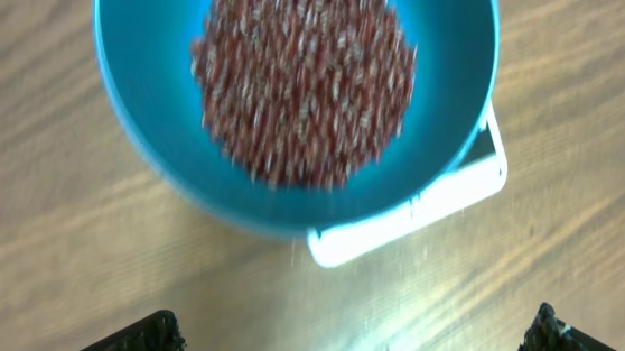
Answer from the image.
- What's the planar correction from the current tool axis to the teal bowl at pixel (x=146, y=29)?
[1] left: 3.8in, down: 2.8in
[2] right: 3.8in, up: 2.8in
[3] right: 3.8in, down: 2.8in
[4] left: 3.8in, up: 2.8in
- [4]
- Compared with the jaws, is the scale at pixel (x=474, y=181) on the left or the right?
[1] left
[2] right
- [2]
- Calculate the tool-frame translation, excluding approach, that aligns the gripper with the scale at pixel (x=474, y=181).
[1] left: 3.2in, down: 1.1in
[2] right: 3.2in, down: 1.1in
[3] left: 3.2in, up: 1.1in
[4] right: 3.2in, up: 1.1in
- [2]
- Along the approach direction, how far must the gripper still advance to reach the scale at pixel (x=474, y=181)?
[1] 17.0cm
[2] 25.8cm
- [1]
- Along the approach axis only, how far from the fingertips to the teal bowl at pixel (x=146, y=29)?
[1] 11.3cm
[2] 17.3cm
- [1]
